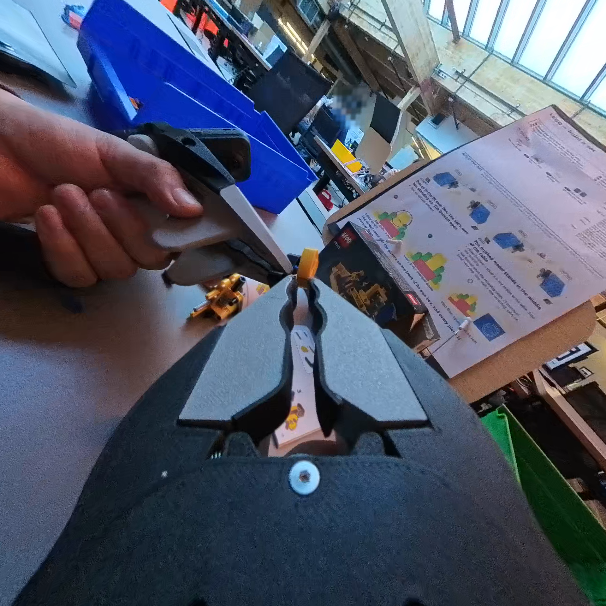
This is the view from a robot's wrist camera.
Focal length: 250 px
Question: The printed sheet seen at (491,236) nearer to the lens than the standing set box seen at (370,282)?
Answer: no

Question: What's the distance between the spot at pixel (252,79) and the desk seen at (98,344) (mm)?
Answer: 3950 millimeters or so.

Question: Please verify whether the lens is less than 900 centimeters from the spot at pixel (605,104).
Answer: yes

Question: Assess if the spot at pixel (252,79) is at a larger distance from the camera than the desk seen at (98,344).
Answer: yes

